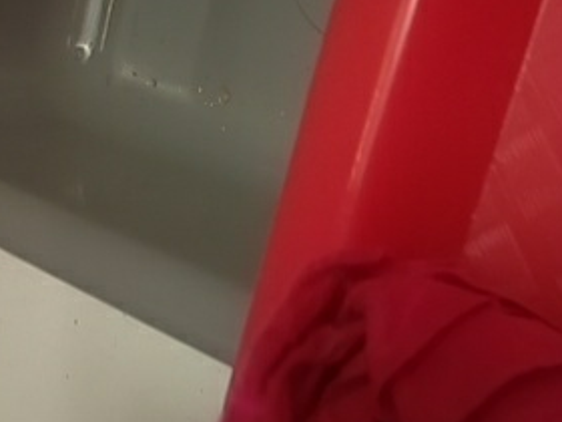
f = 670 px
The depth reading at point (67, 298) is 13.8 cm.
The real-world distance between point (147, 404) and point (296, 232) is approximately 6.1 cm.
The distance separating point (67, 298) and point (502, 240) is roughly 9.3 cm.
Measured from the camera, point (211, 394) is 11.4 cm away.
